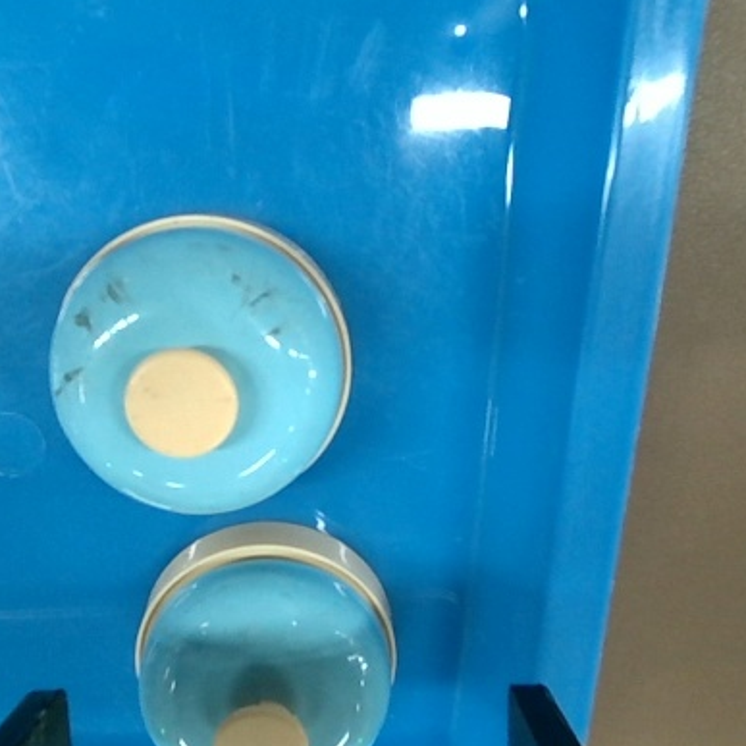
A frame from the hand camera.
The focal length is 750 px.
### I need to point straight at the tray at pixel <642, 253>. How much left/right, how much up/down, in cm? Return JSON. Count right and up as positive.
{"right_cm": 7, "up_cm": 9}

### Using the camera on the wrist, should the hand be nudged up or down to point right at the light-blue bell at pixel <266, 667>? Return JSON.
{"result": "up"}

